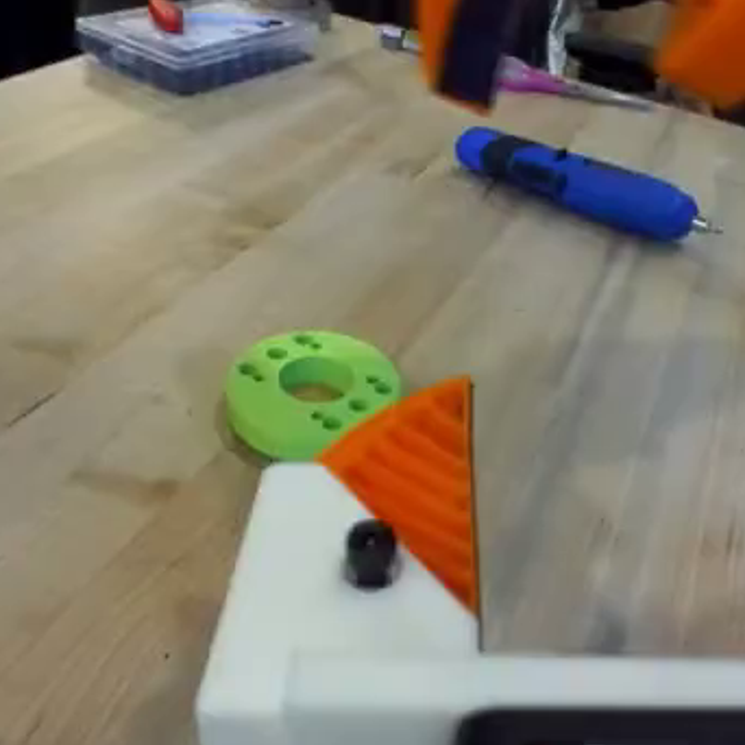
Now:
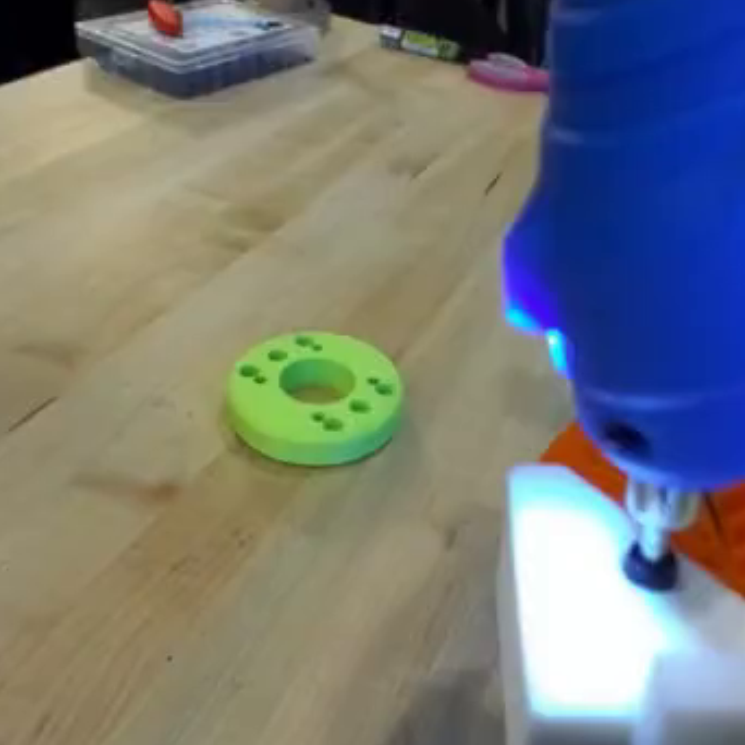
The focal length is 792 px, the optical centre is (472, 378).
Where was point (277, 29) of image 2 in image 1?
[278, 27]
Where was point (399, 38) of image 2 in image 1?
[400, 37]
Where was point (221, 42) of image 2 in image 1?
[221, 40]
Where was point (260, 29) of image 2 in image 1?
[260, 27]
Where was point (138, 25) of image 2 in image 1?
[138, 21]
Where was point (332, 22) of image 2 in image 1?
[332, 21]
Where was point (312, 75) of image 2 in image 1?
[312, 73]
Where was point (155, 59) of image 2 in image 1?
[156, 56]
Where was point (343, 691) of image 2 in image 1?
hidden
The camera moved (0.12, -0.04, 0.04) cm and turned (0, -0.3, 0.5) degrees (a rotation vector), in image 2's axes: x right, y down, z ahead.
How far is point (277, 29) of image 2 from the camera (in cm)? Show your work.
Match in image 1: (278, 27)
Lens distortion: small
With the camera's turn undone = (278, 27) rotated by (0, 0.3, -0.5) degrees = (279, 29)
Disparity in x = 279 - 277 = 2 px, too small to triangulate
Depth by eye: about 80.6 cm
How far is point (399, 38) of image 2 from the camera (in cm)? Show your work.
Match in image 1: (400, 37)
Lens distortion: small
With the camera's turn undone = (400, 37) rotated by (0, 0.3, -0.5) degrees = (401, 38)
Disparity in x = 401 - 399 = 2 px, too small to triangulate
Depth by eye: about 93.3 cm
